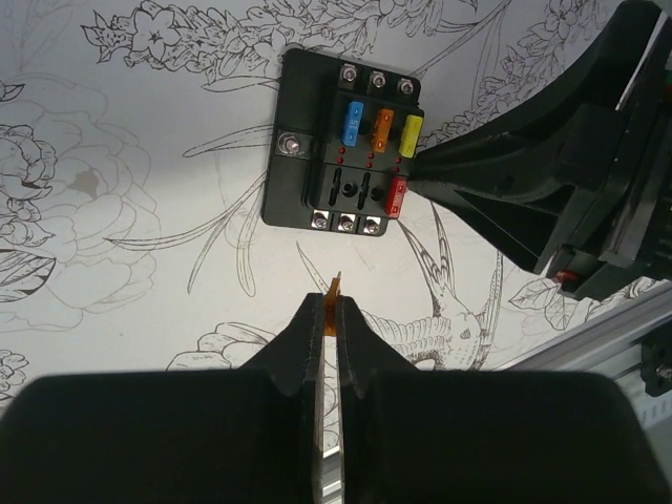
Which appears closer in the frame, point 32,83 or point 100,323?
point 32,83

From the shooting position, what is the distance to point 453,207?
21.0 cm

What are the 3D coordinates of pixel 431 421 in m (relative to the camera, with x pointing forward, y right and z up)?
(0.032, 0.007, -0.013)

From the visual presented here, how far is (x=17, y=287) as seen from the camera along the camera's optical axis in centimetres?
19.5

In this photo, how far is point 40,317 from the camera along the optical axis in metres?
0.203

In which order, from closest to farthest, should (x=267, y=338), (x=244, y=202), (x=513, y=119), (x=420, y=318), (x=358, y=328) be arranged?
(x=358, y=328)
(x=513, y=119)
(x=244, y=202)
(x=267, y=338)
(x=420, y=318)

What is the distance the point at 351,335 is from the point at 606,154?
83 millimetres

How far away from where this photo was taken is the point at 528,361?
0.318 metres

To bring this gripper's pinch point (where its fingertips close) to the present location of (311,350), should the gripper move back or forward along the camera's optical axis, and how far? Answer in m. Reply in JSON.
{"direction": "back", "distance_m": 0.057}

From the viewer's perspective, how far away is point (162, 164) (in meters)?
0.193

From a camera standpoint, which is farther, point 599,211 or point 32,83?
point 32,83

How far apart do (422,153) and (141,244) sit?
0.489 ft

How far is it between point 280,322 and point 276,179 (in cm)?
8.7

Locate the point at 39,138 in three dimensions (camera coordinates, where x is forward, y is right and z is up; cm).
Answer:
(17.6, -12.8, 5.0)

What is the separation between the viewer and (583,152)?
110 millimetres

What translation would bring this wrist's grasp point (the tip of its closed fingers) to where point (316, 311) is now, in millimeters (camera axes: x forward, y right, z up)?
(-27, 0, 1)

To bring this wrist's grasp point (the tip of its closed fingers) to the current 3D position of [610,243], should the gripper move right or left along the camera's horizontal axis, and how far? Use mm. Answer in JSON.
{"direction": "right", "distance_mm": 79}

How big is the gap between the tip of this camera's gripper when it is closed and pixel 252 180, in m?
0.088

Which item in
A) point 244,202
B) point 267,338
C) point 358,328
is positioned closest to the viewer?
point 358,328

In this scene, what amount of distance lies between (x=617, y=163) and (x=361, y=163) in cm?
11.3

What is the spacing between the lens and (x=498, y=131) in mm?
169

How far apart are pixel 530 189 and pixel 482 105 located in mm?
113

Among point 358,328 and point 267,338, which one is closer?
point 358,328

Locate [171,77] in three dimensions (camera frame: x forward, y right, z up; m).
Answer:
(0.181, -0.073, 0.078)

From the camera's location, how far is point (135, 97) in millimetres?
180

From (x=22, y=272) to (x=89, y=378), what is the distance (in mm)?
204

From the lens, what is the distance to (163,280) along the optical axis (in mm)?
214
